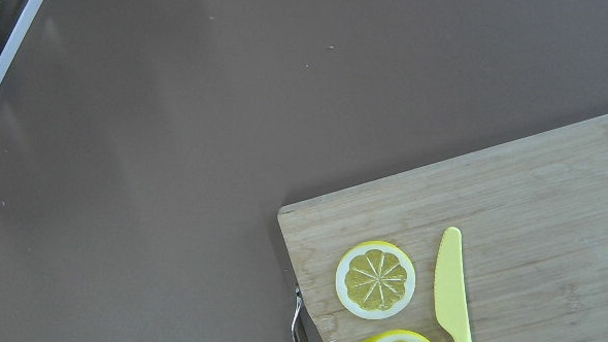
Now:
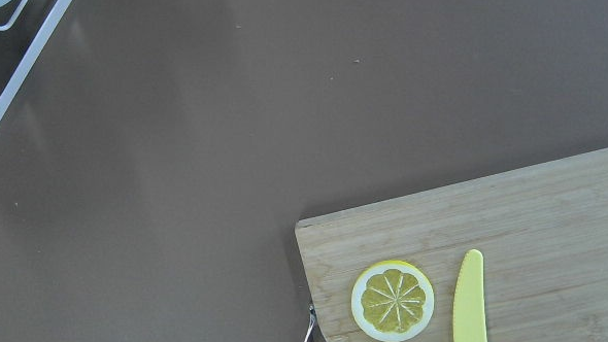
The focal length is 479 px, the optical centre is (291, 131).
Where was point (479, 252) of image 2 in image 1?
[457, 230]
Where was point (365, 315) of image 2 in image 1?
[349, 295]
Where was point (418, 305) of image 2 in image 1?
[400, 283]
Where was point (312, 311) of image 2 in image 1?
[298, 294]
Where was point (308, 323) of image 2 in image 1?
[295, 306]
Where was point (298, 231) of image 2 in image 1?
[280, 217]
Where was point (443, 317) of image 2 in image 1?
[425, 293]
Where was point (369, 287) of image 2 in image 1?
[352, 268]
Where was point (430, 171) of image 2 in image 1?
[407, 152]
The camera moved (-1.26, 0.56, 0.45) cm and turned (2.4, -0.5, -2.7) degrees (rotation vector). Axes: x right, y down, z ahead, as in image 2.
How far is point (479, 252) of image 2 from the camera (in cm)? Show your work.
In image 1: (457, 230)
Lens distortion: small
With the camera's turn undone = (457, 230) rotated by (-2.4, 0.5, 2.7) degrees = (458, 259)
Shift in x = 458 - 479 = -21 px
Pixels from centre = 458 - 291 = 167 px
Depth = (focal length * move right - pixels from centre * move ahead) / shift = (479 * (-1.26) - 167 * 0.45) / (-21) = (-603.54 - 75.15) / (-21) = -678.69 / (-21) = 32.3 cm
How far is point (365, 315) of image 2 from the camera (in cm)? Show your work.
In image 1: (349, 295)
Lens distortion: small
With the camera's turn undone = (349, 295) rotated by (-2.4, 0.5, 2.7) degrees = (346, 321)
Shift in x = 346 - 365 = -19 px
Pixels from centre = 346 - 291 = 55 px
Depth = (focal length * move right - pixels from centre * move ahead) / shift = (479 * (-1.26) - 55 * 0.45) / (-19) = (-603.54 - 24.75) / (-19) = -628.29 / (-19) = 33.1 cm
